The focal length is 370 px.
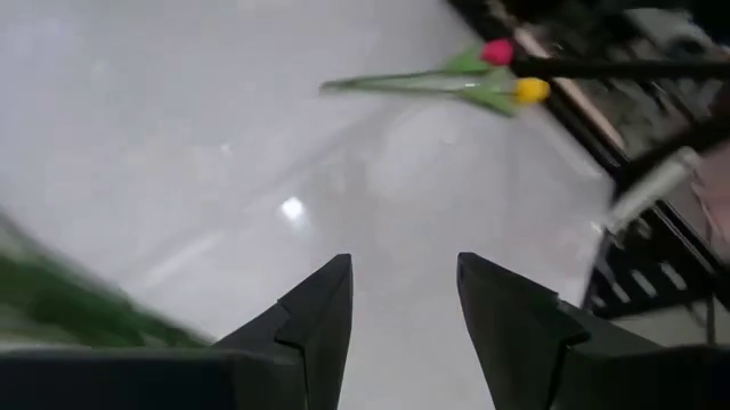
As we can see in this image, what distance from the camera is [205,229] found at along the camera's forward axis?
0.239 m

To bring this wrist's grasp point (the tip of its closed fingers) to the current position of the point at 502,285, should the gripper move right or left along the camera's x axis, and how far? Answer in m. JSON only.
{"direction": "right", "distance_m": 0.019}

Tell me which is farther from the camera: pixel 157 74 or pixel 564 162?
pixel 564 162

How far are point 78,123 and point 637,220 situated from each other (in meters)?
0.716

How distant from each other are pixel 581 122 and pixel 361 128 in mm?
429

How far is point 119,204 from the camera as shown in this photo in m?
0.219

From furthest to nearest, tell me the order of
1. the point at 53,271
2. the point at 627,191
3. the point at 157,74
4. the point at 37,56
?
the point at 627,191, the point at 157,74, the point at 37,56, the point at 53,271

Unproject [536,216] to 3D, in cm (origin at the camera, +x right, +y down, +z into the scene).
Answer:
(21.1, 1.0, 45.9)

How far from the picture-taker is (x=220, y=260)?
0.235 m

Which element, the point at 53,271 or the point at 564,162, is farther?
the point at 564,162

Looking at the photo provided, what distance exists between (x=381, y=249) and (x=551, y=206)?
301mm

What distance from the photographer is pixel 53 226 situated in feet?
0.646

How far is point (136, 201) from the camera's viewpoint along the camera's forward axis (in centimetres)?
22.4

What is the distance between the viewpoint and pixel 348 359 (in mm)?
250

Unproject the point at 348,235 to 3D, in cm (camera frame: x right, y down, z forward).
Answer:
(-1.6, 2.1, 29.6)

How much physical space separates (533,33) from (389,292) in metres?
0.511

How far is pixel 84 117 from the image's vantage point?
23.0 cm

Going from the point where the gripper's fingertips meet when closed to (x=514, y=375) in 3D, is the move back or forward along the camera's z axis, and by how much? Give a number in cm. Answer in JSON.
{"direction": "back", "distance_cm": 3.7}

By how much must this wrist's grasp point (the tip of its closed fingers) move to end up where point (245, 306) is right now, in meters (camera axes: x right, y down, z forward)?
(-0.087, 0.043, 0.122)

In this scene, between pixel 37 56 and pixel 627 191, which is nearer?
pixel 37 56

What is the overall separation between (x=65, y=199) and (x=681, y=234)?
29.98 inches

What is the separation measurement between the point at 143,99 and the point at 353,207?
17.2 cm

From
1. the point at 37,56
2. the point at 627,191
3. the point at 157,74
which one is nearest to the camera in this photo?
the point at 37,56

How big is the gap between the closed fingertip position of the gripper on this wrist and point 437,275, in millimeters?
227

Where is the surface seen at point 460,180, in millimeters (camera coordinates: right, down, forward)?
(102, -31, 409)

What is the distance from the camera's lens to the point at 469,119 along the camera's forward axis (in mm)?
479

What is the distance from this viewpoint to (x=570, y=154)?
602 mm
